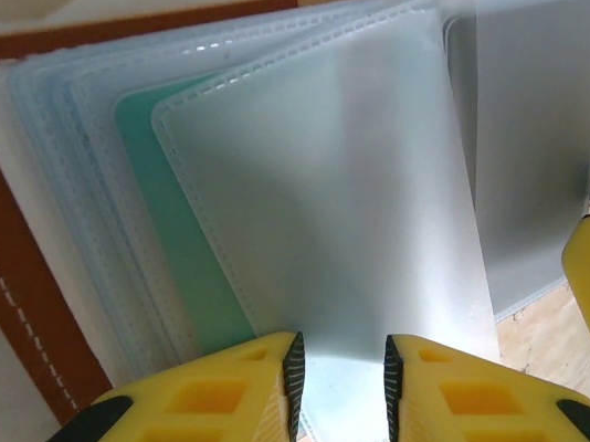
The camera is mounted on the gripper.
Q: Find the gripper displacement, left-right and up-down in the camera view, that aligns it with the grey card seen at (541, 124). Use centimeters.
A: 5.0 centimeters to the right, 4.0 centimeters up
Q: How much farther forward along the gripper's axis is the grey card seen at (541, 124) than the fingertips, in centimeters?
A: 3.8 centimeters
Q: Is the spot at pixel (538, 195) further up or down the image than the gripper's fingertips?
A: up
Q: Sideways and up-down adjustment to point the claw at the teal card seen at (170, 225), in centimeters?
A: 2.8 centimeters to the left, 3.7 centimeters up
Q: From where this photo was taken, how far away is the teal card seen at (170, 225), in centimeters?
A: 7.0 centimeters
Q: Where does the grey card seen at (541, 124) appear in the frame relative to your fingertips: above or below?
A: above
